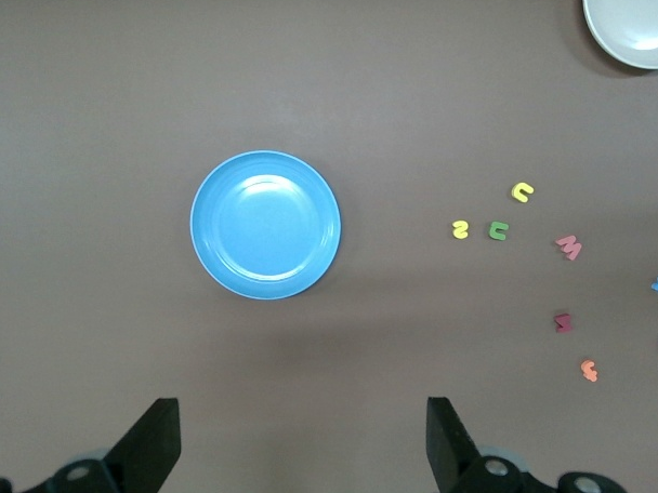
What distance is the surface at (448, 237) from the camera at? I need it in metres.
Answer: 0.582
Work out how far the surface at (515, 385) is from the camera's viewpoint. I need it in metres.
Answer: 0.614
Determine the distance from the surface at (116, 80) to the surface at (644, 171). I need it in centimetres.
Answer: 72.4
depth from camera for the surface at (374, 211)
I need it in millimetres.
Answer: 575
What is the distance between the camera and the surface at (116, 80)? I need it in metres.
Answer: 0.548
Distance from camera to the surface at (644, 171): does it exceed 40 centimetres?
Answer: Yes
